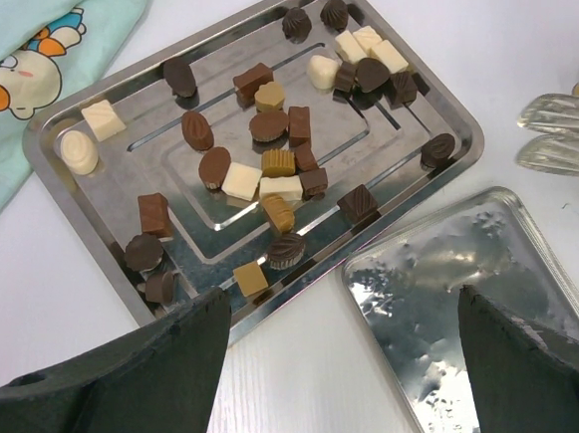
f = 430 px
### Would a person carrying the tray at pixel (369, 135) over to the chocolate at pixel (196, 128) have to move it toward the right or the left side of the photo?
Left.

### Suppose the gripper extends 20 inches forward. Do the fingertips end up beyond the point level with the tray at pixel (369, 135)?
Yes.

